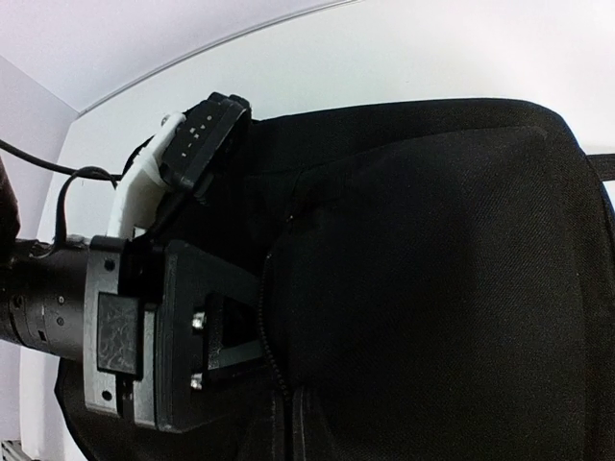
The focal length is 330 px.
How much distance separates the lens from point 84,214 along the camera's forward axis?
1.516 feet

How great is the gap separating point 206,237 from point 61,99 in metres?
0.697

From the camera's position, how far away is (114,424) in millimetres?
195

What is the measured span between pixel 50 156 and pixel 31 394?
503mm

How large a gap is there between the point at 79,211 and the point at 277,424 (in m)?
0.549

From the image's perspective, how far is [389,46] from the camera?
0.346 m

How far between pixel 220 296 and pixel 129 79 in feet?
2.156

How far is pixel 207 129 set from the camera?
147mm

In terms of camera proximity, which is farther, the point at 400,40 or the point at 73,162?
the point at 73,162

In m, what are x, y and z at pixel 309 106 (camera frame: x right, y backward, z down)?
(0.010, -0.356, -0.141)

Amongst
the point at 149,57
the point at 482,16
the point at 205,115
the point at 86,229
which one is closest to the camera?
the point at 205,115

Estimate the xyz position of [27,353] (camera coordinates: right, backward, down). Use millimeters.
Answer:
(-499, -432, 224)

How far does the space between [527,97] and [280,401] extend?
1.148ft

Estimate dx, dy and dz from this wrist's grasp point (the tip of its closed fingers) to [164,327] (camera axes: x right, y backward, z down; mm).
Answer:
(-45, -2, -21)

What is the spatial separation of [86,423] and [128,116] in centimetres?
48.7

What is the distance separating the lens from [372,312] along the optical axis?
0.475ft

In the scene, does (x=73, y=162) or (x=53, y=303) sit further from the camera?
(x=73, y=162)

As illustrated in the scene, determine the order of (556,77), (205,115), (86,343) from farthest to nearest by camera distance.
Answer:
1. (556,77)
2. (205,115)
3. (86,343)

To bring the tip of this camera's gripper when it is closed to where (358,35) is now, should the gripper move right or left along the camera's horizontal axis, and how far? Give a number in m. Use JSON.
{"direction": "right", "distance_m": 0.072}

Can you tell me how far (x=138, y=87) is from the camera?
0.528m

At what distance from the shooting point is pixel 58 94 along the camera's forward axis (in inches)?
23.09

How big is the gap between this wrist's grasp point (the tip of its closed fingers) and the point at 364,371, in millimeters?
48

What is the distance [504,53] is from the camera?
11.35 inches

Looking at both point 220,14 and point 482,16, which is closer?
point 482,16

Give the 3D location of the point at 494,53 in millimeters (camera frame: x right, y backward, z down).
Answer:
(219, -293, -201)

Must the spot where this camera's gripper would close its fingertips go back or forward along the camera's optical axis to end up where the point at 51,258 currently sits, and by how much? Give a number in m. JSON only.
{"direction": "forward", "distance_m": 0.029}

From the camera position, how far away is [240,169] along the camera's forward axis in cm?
24.2
